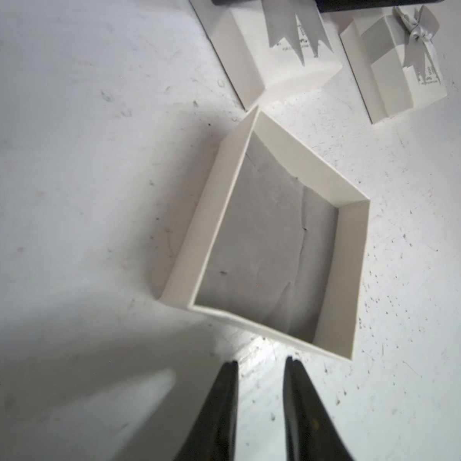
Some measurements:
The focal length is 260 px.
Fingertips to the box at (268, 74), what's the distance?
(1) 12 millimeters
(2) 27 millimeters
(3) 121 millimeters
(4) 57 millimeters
3

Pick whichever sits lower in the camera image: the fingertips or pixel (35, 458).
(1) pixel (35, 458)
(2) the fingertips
1

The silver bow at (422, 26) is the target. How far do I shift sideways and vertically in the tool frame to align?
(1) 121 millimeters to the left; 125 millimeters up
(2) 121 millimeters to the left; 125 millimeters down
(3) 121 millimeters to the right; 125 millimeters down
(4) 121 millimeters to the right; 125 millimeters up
4

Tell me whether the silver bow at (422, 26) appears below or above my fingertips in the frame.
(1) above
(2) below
1

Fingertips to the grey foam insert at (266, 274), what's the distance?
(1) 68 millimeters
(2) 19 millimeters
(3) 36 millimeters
3

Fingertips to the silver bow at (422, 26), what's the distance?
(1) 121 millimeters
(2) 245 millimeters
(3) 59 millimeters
2

